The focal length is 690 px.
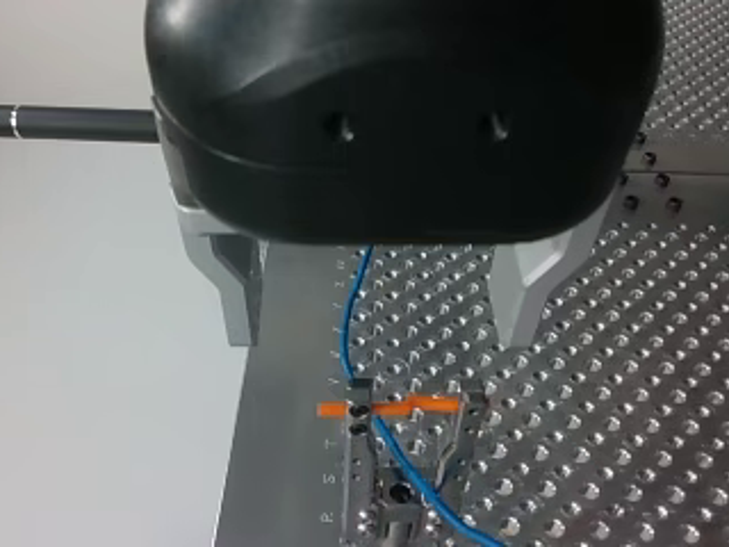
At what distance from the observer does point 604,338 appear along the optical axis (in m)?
0.41

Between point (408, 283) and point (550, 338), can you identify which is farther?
point (408, 283)

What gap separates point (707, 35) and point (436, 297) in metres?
0.51

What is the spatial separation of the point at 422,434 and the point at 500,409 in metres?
0.04

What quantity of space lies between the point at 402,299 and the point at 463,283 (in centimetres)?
4.2

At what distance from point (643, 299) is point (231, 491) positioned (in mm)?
273

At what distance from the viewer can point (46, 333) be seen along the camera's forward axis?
1.515ft

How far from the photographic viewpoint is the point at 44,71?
5.699 feet

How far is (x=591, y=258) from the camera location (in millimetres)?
461

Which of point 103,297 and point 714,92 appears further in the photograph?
point 714,92

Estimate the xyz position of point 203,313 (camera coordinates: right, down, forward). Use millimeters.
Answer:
(-113, 28, 483)

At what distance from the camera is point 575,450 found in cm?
34.8

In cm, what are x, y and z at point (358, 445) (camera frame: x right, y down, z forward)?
(-0.1, 4.2, 16.8)

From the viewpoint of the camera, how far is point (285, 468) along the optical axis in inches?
13.03

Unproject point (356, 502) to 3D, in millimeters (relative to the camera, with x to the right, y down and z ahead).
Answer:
(-2, 62, 185)

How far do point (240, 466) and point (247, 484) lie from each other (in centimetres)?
1.1

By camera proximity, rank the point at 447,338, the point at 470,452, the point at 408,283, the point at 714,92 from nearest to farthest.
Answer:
1. the point at 470,452
2. the point at 447,338
3. the point at 408,283
4. the point at 714,92

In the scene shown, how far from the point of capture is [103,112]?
0.63m

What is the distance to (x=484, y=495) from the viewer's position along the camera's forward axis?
32.5 centimetres

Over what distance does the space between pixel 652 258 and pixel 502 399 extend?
0.17 metres

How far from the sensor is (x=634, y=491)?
13.17 inches

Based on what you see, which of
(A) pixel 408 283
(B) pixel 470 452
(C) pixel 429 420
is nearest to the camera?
(B) pixel 470 452

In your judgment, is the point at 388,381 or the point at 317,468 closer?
the point at 317,468
